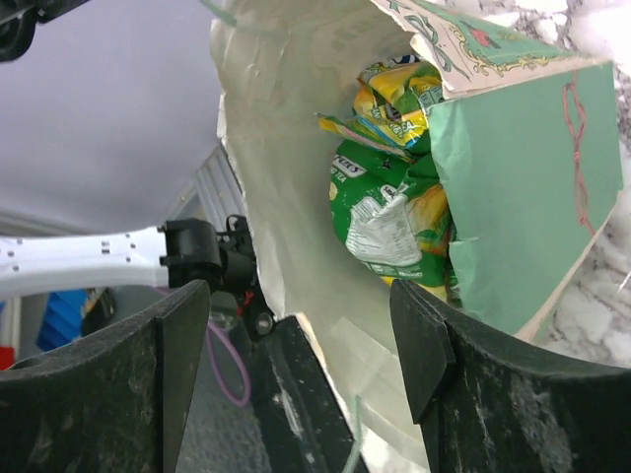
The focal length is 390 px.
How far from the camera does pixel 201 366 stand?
0.608m

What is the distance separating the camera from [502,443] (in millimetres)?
67

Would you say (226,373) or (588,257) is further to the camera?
(226,373)

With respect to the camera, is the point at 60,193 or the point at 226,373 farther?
the point at 60,193

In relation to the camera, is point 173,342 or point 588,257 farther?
point 588,257

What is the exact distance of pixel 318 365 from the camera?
0.472 meters

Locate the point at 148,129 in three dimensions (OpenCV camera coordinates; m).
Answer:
(-0.292, -0.188, 0.666)

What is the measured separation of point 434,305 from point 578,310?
0.282 m

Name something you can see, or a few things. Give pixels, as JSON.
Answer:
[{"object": "cream inner wall", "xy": [286, 177]}, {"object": "bright green snack packet", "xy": [380, 222]}]

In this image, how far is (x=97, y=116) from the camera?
616 mm

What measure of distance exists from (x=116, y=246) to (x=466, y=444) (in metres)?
0.458

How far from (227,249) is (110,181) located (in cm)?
32.8

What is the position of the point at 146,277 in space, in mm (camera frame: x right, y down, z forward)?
(-204, 47, 462)

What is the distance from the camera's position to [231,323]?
1.938 ft

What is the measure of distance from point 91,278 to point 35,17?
328 mm

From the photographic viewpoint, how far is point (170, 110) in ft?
2.157

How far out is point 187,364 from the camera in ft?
0.401

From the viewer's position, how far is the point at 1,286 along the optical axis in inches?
15.53
